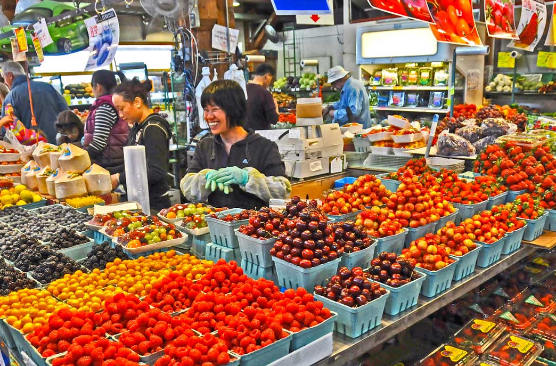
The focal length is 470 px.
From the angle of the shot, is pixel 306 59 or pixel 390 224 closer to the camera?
pixel 390 224

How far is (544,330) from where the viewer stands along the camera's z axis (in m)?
2.69

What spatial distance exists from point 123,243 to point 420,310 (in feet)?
4.78

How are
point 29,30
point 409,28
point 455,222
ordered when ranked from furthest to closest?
point 409,28, point 29,30, point 455,222

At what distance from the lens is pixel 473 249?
7.19 feet

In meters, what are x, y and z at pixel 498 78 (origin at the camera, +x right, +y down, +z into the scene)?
(3.87, -1.83, 8.19)

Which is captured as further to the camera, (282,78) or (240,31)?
(240,31)

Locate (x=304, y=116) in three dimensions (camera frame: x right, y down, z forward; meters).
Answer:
(0.27, -0.66, 4.72)

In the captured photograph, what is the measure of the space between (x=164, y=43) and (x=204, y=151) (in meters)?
10.9

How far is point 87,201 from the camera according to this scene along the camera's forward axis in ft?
11.2

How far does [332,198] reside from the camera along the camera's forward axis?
2.71 meters

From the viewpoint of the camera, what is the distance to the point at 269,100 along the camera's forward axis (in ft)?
19.3

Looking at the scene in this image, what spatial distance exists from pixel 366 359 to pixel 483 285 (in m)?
1.16

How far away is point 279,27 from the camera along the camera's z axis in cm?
1458

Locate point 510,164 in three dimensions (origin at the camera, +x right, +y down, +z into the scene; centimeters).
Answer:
(167, -13, 332)

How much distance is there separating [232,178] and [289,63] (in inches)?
424

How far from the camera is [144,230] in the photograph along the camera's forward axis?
242 centimetres

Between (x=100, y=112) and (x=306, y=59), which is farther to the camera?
(x=306, y=59)

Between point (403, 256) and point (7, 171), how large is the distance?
3810mm

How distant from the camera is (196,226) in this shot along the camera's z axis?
2.55 meters

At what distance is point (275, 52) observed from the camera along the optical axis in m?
12.5

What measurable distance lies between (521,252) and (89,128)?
392cm

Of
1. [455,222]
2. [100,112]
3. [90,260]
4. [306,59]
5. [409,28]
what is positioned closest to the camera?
[90,260]
